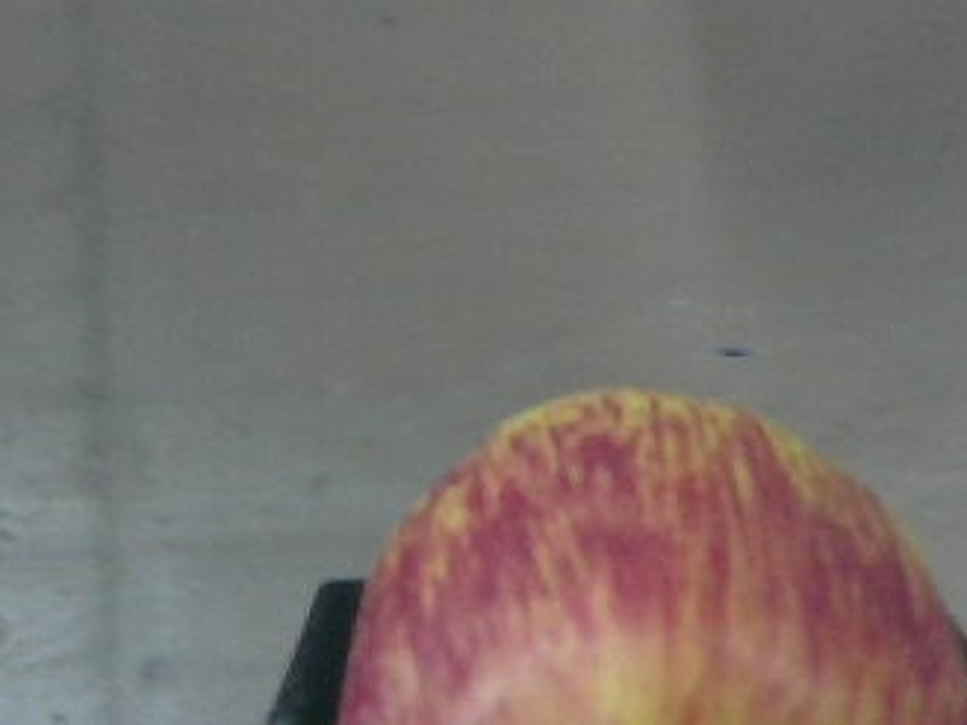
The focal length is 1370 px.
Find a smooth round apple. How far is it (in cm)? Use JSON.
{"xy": [653, 643], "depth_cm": 11.4}
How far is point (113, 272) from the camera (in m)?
0.285
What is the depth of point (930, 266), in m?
0.291
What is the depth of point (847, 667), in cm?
11.6
